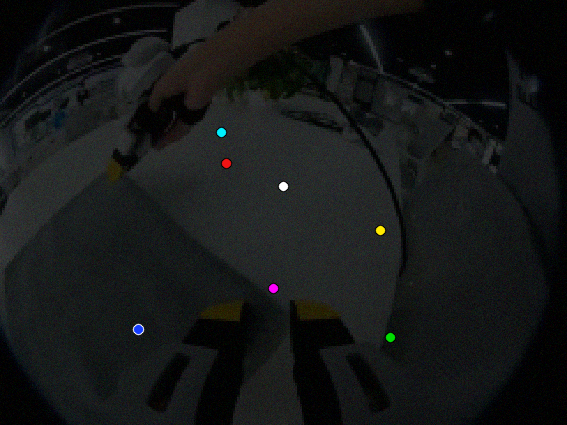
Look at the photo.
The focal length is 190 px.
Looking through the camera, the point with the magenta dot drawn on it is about fifteen centimetres away.
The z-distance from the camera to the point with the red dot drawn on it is twenty-nine centimetres.
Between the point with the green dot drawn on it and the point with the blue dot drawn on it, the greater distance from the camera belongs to the point with the green dot drawn on it.
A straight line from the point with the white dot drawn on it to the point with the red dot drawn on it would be eleven centimetres long.
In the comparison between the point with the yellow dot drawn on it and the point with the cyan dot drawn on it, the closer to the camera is the point with the yellow dot drawn on it.
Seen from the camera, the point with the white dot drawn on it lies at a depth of twenty-six centimetres.
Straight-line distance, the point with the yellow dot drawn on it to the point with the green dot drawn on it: fourteen centimetres.
